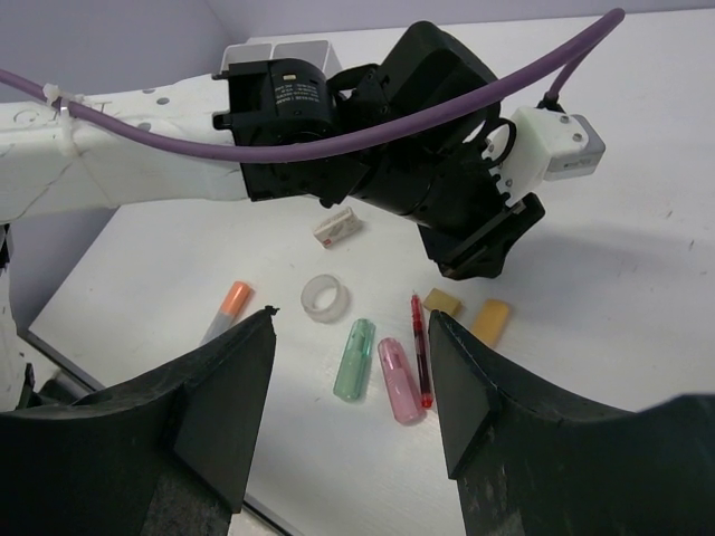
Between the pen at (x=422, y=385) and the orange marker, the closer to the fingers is the pen.
